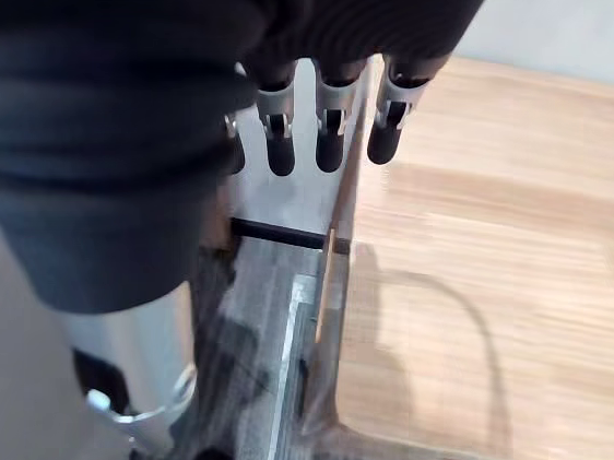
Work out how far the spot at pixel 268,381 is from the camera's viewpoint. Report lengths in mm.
772
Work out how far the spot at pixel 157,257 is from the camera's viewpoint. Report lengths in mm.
63
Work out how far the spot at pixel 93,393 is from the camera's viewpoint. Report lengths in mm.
76
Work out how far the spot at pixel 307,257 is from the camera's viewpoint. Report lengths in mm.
936
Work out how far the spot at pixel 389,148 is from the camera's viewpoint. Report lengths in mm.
171
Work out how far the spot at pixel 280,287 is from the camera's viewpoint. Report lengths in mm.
886
